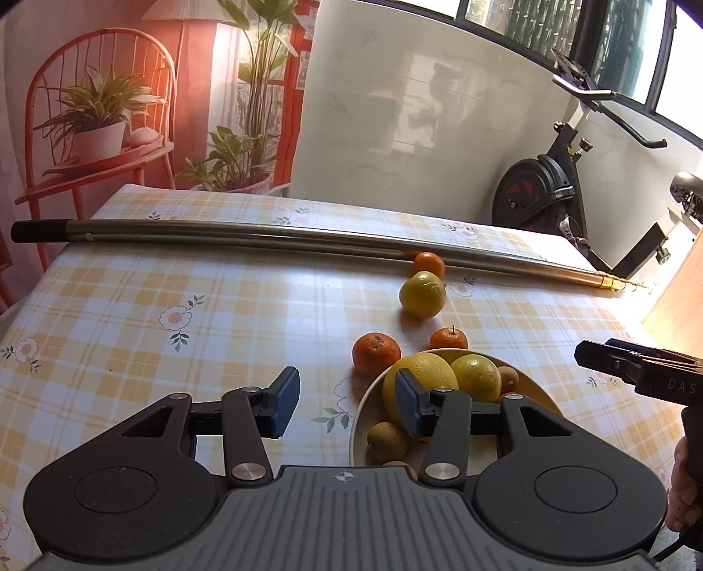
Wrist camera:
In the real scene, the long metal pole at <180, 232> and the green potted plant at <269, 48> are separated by 80.3 centimetres, point to point.
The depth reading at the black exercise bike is 109.7 centimetres.
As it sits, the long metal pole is 2.5 centimetres tall.
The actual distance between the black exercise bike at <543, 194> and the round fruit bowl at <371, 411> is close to 126.9 centimetres.
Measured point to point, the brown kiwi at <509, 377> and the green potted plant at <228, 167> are 98.0 centimetres apart.
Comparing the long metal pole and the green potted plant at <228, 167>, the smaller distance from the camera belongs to the long metal pole.
